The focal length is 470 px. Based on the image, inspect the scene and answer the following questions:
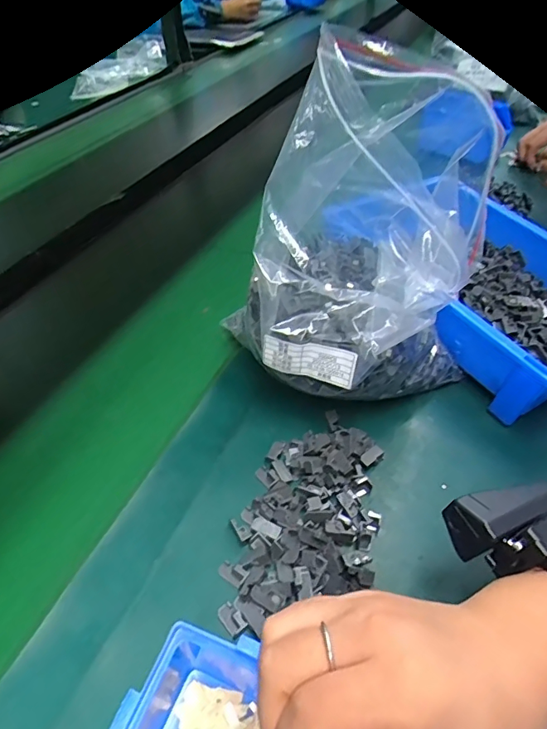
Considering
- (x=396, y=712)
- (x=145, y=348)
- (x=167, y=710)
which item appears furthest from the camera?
(x=145, y=348)

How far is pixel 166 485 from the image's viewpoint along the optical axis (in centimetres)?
36.7

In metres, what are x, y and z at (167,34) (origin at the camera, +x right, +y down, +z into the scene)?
(-0.276, -0.857, 1.211)

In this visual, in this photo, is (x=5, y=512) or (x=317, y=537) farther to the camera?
(x=5, y=512)

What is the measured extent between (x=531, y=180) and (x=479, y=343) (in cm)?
47.8

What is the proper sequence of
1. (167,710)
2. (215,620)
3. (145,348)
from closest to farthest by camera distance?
(167,710) < (215,620) < (145,348)

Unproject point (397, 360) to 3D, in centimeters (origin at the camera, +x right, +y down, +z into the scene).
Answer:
(10.1, -0.3, 38.2)

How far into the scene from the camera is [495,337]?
40.6 centimetres

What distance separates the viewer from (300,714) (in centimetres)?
16.4

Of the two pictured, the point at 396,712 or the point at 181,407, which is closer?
the point at 396,712

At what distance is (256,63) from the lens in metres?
1.587

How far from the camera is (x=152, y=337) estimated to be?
51.2 centimetres

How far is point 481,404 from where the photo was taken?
43.7 cm

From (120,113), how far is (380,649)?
1215 mm

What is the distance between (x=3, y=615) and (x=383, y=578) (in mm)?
263

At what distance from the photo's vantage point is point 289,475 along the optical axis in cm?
36.9

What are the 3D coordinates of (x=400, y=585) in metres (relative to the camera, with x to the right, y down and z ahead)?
(0.090, 0.156, 0.330)

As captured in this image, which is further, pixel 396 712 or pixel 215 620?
pixel 215 620

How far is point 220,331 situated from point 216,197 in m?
0.908

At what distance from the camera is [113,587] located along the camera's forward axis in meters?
0.313

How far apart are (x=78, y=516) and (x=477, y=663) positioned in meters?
0.299

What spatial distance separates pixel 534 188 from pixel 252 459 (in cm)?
65.6

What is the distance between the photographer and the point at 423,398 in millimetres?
443
